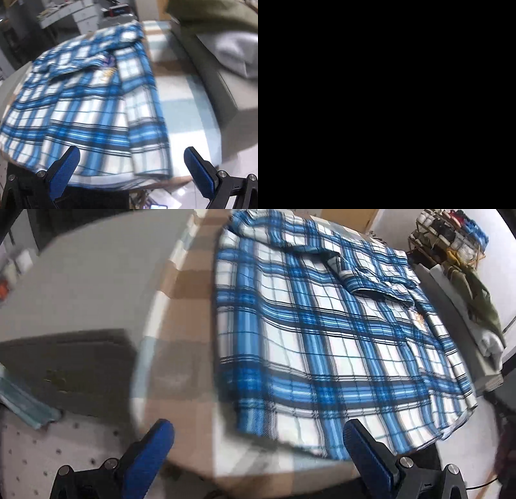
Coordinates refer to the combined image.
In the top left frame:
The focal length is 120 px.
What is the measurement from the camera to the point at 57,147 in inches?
7.26

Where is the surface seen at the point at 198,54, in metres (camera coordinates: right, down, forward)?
(0.153, -0.113, 0.233)

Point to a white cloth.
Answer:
(250,56)

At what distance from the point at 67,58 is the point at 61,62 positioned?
0.03m

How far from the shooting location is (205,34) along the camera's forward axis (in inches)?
6.43

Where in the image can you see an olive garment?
(216,3)

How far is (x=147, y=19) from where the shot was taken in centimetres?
130.9

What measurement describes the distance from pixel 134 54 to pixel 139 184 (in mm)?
279

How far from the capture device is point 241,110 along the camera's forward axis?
0.12 m

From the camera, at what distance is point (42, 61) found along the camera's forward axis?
41.0 centimetres

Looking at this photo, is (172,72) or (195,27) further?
(172,72)

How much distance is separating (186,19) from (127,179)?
26.6 centimetres

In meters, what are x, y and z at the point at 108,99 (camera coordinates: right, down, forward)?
(-0.040, -0.010, 0.240)

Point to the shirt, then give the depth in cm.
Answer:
[80, 107], 24.2 cm

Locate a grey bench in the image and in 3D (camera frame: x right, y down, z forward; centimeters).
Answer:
[236,90], at (15.8, -2.2, 13.3)

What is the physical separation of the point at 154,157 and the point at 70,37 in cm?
200.9

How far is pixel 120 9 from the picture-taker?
1.09 metres

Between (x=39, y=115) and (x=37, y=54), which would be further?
(x=37, y=54)

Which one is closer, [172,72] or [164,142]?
[164,142]

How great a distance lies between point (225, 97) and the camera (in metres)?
0.15

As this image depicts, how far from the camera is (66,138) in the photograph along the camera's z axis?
198mm
